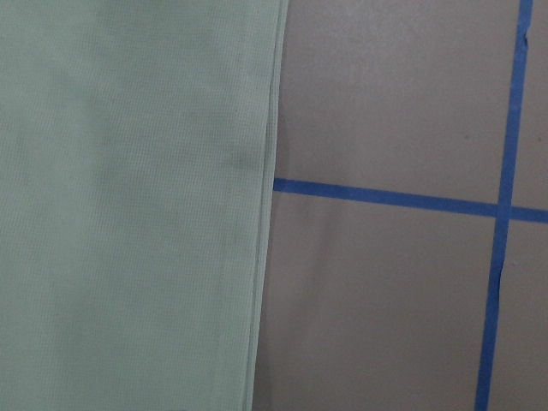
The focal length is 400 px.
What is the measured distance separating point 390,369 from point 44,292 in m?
0.25

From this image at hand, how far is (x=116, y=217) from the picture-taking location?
0.914ft

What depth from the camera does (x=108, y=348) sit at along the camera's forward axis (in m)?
0.28

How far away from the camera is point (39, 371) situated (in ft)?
0.91

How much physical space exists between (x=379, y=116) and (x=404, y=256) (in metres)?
0.10

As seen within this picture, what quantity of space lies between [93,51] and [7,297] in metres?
0.18

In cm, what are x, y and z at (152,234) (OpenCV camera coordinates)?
(-8.6, 2.1, 27.9)

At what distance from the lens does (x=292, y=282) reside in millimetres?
285

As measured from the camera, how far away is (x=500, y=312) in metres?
0.29

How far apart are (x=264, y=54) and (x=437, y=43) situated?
0.13m

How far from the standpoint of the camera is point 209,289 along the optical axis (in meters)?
0.28

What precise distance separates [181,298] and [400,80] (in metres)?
0.22

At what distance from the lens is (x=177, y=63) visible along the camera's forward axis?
283 millimetres

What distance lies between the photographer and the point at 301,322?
28.5 centimetres

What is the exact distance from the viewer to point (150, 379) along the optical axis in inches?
10.92

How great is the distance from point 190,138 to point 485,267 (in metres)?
0.23

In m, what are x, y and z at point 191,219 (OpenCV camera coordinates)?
(-0.059, 0.011, 0.279)

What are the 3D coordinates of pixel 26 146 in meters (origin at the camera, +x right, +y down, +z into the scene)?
(-0.175, -0.040, 0.278)
